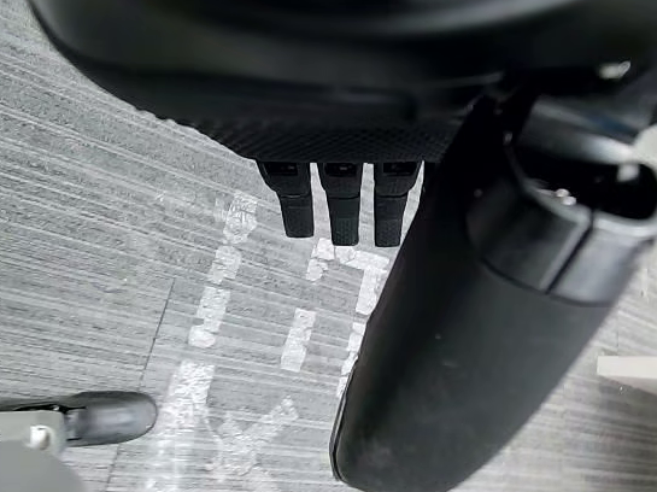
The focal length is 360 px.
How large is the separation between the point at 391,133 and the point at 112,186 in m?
0.597

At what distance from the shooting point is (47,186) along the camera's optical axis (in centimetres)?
53.6

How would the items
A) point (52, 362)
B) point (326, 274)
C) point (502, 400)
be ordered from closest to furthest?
point (502, 400)
point (52, 362)
point (326, 274)

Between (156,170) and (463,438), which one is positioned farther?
(156,170)

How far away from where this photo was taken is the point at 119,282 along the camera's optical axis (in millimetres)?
543

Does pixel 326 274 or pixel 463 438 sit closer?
pixel 463 438

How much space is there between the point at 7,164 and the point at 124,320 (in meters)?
0.252

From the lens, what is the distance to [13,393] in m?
0.473

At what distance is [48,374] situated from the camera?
492 mm

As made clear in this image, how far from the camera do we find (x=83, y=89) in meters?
0.579

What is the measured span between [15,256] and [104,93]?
26.3cm

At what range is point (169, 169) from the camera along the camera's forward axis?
0.601m

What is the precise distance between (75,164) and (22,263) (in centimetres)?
15.1

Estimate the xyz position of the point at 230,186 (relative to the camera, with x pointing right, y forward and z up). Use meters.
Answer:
(-0.162, 0.634, 0.100)

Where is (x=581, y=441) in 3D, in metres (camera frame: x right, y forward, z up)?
(0.677, 0.873, -0.524)

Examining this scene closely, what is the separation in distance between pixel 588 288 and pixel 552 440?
1070 mm

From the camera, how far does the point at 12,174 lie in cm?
52.3

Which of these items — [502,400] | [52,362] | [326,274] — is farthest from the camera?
[326,274]

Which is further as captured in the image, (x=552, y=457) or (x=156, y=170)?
(x=552, y=457)

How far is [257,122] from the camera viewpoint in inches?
2.53

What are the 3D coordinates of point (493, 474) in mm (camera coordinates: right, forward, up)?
(368, 744, -510)

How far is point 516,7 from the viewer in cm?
3.9

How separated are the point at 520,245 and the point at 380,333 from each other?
1.20 inches
